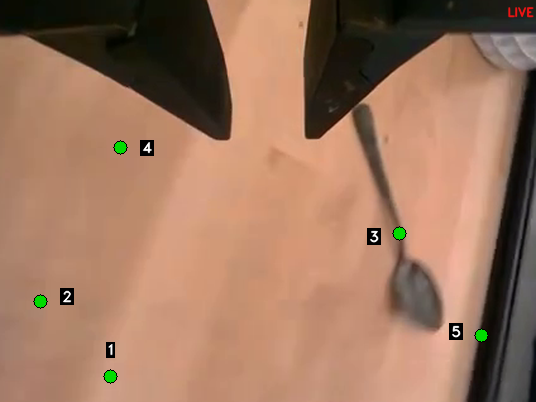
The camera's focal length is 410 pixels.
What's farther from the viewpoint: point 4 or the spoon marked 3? the spoon marked 3
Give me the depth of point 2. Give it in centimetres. about 18.1 cm
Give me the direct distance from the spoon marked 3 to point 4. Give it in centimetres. about 19.5 cm
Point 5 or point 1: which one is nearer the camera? point 1
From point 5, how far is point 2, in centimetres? about 33.1 cm
